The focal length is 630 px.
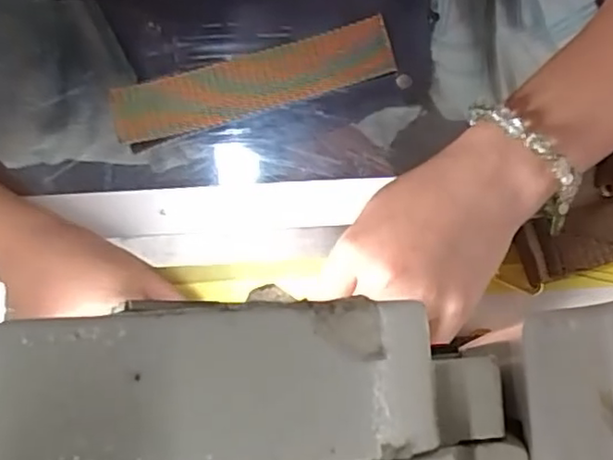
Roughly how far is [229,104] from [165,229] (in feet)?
0.258

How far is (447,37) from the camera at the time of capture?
45.1 centimetres

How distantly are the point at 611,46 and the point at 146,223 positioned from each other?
25.3cm

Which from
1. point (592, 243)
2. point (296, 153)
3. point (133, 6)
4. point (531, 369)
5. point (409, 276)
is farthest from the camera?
point (133, 6)

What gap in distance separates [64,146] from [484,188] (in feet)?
1.191

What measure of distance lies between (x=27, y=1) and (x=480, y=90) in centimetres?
34.8

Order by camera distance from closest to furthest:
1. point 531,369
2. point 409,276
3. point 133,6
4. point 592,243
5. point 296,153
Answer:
point 531,369
point 409,276
point 592,243
point 296,153
point 133,6

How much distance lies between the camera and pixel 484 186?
0.284m

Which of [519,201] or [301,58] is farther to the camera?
[301,58]

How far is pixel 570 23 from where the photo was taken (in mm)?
409

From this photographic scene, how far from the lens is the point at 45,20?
53.1 centimetres

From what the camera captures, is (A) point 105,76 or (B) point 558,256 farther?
(A) point 105,76

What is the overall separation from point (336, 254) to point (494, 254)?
7.4 centimetres

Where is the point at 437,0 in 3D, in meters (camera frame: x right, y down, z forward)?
(0.090, -0.155, 0.428)

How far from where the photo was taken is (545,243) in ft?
1.033

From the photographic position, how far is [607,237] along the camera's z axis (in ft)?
1.008

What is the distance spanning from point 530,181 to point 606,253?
0.066m

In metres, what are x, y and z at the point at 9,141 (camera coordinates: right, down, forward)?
(-0.211, -0.063, 0.506)

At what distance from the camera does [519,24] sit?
1.441ft

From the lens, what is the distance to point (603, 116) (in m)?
0.277

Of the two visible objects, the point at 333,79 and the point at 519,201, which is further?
the point at 333,79

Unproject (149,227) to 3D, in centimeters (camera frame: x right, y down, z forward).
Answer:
(-8.1, -0.1, 35.7)

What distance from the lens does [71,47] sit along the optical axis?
53.5 centimetres
